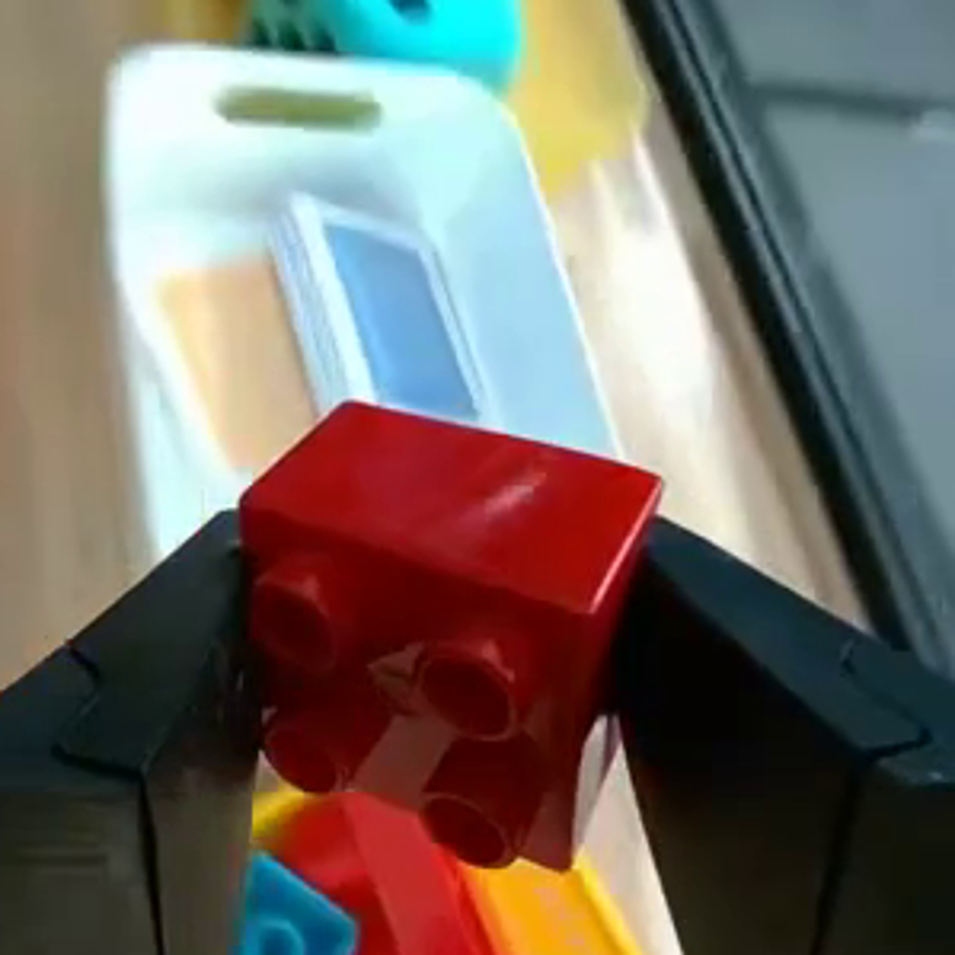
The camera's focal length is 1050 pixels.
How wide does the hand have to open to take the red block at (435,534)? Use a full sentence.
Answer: The real-world width of the red block at (435,534) is close to 1.2 in.
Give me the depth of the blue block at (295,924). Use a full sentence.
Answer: From the look of it, the blue block at (295,924) is 9.6 in from the camera.
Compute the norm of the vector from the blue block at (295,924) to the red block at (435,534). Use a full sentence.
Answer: Between the blue block at (295,924) and the red block at (435,534), the distance is 7.8 in.
